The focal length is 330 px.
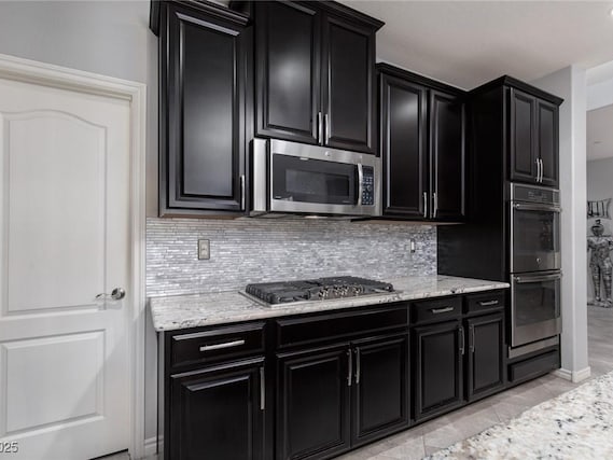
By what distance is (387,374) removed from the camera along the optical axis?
6.69 ft

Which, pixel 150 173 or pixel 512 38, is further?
pixel 512 38

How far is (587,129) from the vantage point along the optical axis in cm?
463

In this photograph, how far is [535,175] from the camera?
2842mm

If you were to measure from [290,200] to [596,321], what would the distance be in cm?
574

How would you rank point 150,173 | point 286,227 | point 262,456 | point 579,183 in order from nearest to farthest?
point 262,456, point 150,173, point 286,227, point 579,183

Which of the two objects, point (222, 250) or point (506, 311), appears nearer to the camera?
point (222, 250)

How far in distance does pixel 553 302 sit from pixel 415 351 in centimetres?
162

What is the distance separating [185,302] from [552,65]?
3.57 metres

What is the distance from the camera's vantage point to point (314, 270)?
253cm

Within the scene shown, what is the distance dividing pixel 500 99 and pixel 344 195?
5.44ft

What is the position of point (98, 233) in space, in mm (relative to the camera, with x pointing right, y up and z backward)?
(-1195, -19, -1894)

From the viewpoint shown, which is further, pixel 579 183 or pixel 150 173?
pixel 579 183

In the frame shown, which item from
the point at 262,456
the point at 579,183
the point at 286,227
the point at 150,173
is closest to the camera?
the point at 262,456

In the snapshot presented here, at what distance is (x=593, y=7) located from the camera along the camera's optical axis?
7.25ft

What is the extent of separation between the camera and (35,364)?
1.72 metres

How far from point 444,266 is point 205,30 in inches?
107

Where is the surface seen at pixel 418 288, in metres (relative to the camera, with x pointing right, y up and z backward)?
(0.80, -0.42, -2.39)

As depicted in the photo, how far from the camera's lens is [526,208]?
2.73 m

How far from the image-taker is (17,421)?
1.70 m

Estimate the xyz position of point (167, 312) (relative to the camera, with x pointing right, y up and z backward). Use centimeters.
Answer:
(-68, -41, -162)

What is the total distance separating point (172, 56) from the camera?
5.54 feet

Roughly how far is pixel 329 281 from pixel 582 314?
242 cm
